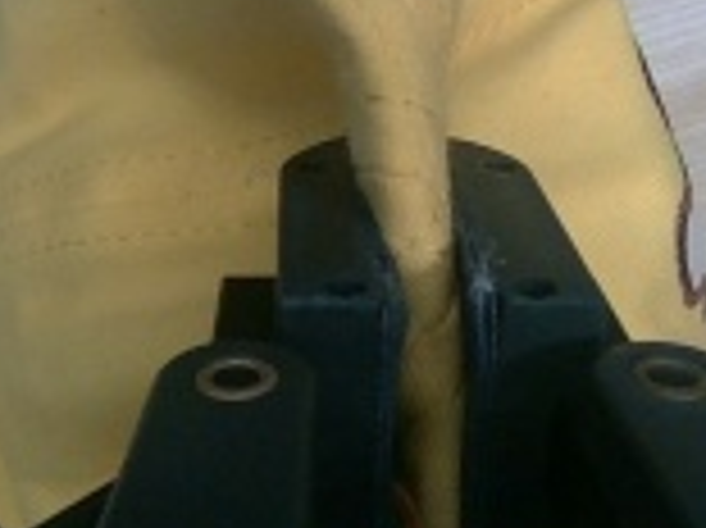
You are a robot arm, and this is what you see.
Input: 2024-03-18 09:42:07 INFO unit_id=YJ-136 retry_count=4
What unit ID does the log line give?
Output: The unit ID in the log line is YJ-136.
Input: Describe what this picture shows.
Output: A dark gripper with two jaws is pinching a raised fold of yellowish cloth that is spread out beneath it.
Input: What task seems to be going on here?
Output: Gripping and lifting cloth, perhaps to fold it.
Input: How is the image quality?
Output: The image is blurry and low in resolution, with fairly dim lighting.
Input: How far does the point @ (252, 97) lie from the point of view of this shot (centimetres)? Return JSON.
Output: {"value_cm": 12.9}
